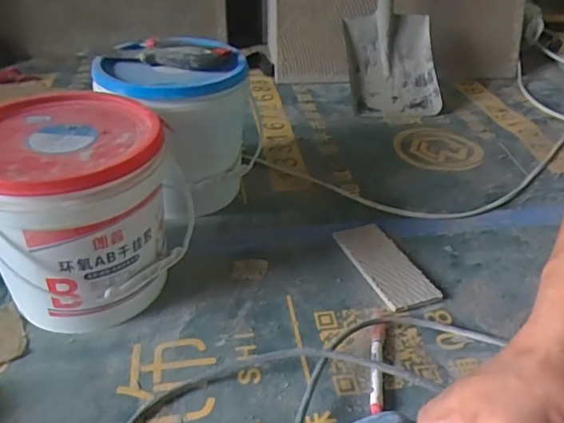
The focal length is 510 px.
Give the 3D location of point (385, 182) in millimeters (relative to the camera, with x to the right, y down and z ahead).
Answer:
(170, -48, 839)

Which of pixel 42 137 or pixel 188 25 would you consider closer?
pixel 42 137

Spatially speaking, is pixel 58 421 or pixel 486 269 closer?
pixel 58 421

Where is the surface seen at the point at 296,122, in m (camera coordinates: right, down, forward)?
(0.029, -0.174, 0.995)

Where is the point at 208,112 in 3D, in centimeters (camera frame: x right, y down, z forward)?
(-9.3, -12.5, 64.3)

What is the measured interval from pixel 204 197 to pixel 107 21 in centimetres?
64.6

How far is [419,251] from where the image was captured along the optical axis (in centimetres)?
70.6

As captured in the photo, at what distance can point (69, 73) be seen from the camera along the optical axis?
1.107 metres

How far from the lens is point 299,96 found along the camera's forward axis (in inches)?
43.50

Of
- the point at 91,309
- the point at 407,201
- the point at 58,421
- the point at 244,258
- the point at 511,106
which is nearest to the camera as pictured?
the point at 58,421

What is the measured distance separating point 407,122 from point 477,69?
0.325 meters

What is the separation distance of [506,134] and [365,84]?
0.299 meters

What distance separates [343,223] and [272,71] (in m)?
0.595

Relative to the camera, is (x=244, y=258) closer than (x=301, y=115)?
Yes

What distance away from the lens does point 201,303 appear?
604mm

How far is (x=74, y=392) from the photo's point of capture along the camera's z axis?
0.500 meters

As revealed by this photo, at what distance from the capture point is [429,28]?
1.123 meters

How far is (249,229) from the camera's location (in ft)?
2.384

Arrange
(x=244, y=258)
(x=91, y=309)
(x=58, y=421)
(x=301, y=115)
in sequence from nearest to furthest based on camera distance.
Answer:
(x=58, y=421) → (x=91, y=309) → (x=244, y=258) → (x=301, y=115)

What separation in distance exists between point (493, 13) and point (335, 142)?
556 mm

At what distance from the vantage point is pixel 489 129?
1026mm

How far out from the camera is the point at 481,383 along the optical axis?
0.846 ft

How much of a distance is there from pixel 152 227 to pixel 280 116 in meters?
0.517
